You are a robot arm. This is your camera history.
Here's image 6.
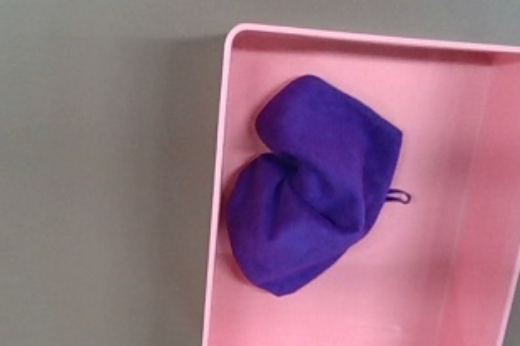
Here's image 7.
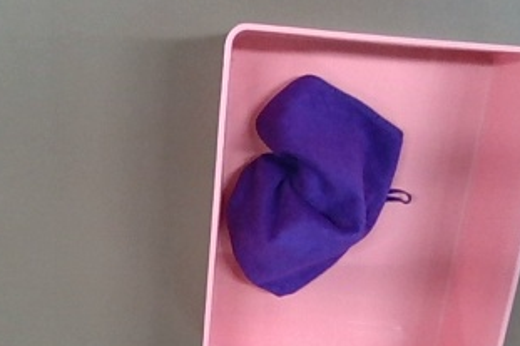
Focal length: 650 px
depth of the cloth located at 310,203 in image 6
53.5 cm
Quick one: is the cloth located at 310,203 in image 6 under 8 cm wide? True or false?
false
